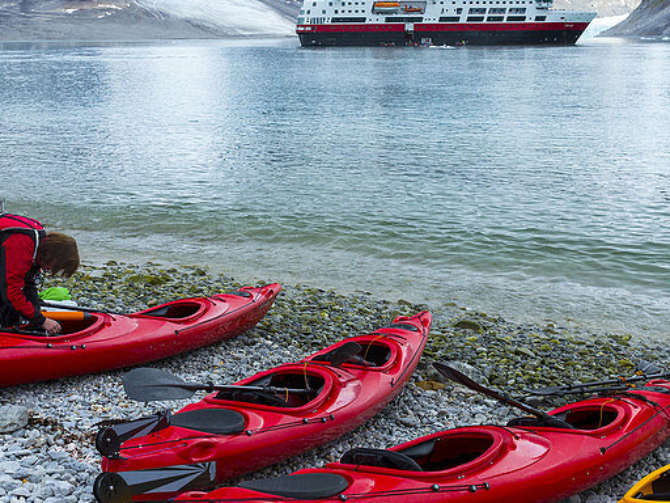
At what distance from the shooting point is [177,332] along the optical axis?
30.5ft

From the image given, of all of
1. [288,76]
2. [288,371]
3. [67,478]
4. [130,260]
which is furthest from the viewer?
[288,76]

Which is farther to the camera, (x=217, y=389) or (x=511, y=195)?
(x=511, y=195)

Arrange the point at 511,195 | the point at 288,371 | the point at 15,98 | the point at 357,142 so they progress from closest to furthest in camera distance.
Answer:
the point at 288,371, the point at 511,195, the point at 357,142, the point at 15,98

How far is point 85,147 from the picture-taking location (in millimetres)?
29977

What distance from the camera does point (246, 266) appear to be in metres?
15.0

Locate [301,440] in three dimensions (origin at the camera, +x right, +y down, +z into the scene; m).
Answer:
(-0.29, 1.69, 6.95)

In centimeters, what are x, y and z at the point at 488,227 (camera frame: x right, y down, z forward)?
(346, -53, 1754)

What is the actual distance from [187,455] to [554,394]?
4179 millimetres

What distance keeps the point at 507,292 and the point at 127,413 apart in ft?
24.5

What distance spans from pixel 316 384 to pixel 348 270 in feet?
23.2

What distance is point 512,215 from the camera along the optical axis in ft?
60.9

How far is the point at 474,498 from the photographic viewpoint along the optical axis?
18.7ft

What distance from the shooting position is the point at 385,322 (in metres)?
11.3

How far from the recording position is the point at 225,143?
1223 inches

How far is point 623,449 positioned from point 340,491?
281cm

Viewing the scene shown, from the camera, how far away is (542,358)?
32.8ft

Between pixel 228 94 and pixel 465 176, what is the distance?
111 ft

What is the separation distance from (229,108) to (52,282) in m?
33.4

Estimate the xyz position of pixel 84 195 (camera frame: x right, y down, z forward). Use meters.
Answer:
(-6.68, -1.46, 21.36)

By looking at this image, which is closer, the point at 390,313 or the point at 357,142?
the point at 390,313

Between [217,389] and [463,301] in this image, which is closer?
[217,389]

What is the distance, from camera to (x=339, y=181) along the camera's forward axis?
22.9m
